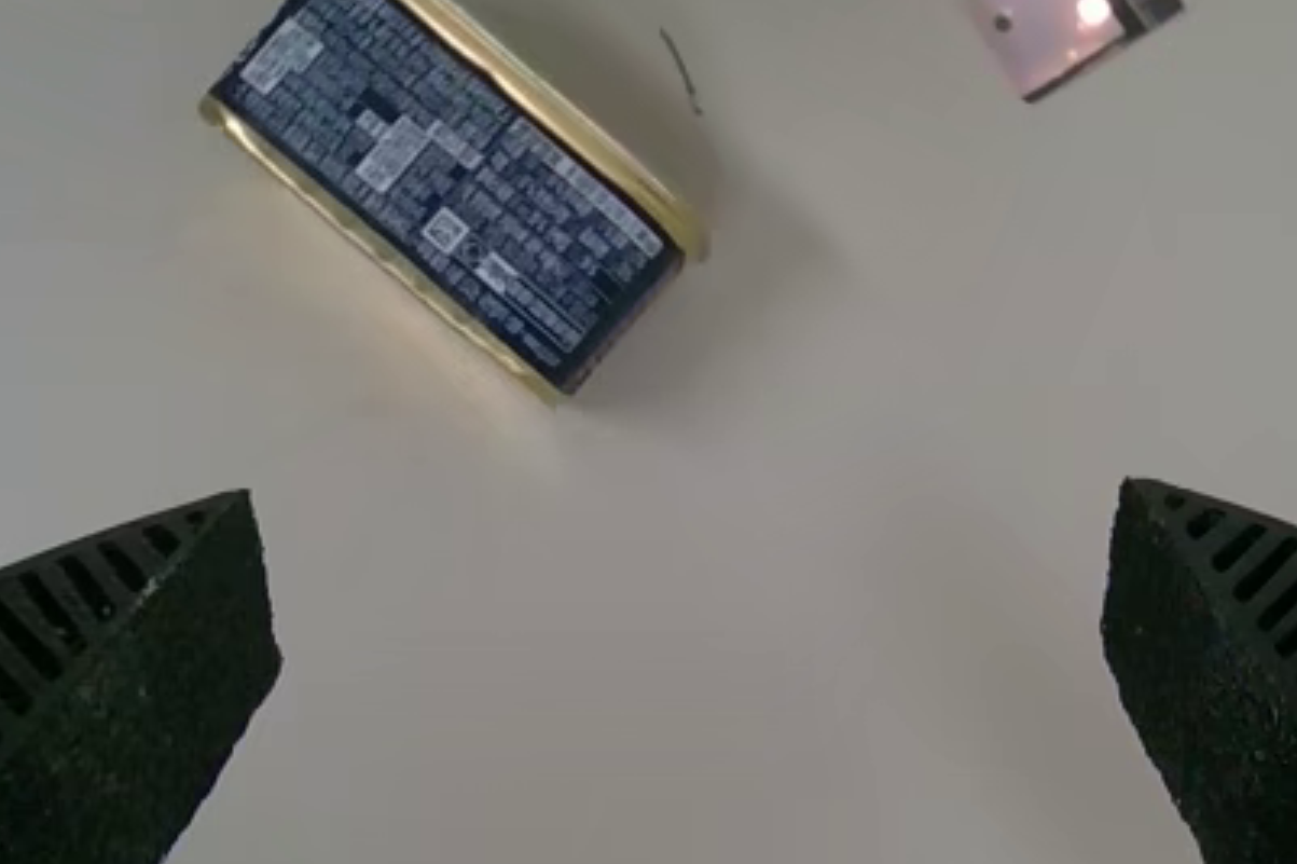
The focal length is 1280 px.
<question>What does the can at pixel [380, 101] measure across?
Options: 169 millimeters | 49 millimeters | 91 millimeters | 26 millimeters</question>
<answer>49 millimeters</answer>
